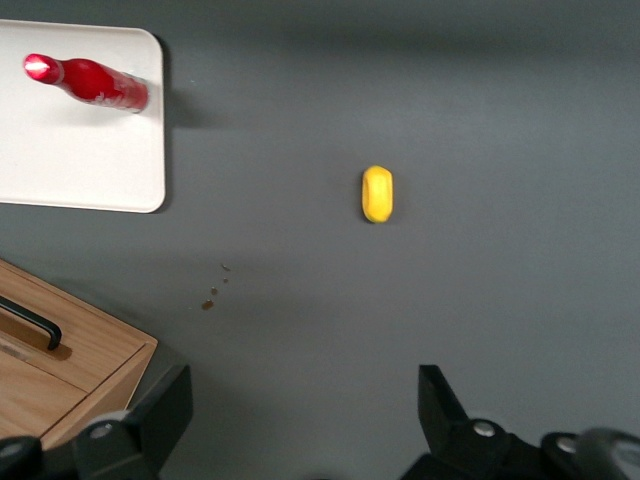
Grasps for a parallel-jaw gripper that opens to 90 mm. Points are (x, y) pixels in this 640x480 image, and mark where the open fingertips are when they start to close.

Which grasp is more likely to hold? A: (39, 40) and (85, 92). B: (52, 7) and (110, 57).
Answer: A

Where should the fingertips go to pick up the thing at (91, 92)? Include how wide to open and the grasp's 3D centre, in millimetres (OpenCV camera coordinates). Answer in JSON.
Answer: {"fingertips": [[24, 73], [82, 53]], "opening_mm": 71, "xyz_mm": [-300, -196, 422]}

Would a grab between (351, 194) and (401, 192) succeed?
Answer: Yes

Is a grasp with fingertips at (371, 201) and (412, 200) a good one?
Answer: No

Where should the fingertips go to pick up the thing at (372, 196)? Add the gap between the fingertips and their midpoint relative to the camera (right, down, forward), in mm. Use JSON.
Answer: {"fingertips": [[356, 194], [397, 193]], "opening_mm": 61, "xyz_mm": [78, -70, 578]}

